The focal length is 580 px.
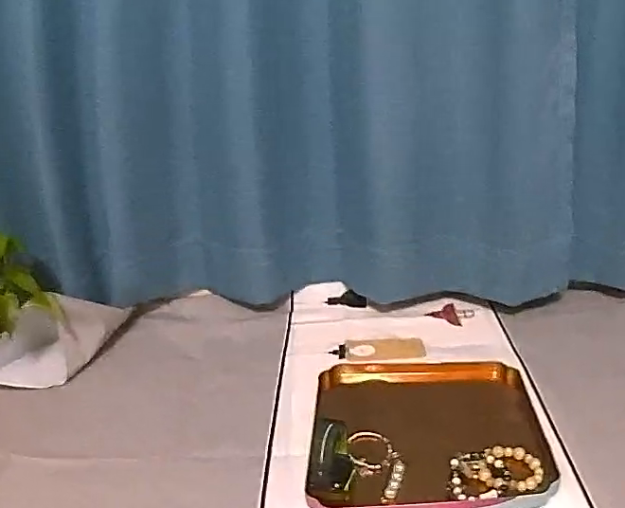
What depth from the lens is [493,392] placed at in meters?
0.679

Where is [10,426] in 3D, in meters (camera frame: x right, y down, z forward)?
(-0.422, 0.211, 0.697)

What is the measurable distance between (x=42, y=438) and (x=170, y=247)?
384 mm

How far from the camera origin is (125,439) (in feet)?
2.155

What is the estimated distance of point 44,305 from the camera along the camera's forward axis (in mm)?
787

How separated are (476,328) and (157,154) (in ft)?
1.836

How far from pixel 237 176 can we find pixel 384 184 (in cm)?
22.0

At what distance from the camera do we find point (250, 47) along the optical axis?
79.6 centimetres

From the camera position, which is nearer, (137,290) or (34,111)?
(34,111)

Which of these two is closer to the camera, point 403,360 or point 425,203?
point 403,360

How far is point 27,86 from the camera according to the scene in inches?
31.24

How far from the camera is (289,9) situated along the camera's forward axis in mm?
809

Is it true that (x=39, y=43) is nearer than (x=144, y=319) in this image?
Yes

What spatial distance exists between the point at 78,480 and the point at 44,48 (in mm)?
609

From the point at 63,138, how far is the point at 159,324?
1.117ft

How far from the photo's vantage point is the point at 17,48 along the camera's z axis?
0.782m

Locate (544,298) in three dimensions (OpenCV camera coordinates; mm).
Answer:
(385, 67, 914)

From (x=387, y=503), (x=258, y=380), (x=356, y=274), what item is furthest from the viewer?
(x=356, y=274)

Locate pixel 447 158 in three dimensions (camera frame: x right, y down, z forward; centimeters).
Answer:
(19.0, -14.0, 82.1)

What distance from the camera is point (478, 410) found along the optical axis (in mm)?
649

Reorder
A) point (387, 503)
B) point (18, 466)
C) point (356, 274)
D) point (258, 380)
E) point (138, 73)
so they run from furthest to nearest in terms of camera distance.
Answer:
point (356, 274) > point (138, 73) > point (258, 380) > point (18, 466) > point (387, 503)

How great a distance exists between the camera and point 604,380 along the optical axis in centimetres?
67.0

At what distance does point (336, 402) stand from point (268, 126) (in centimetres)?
41.2
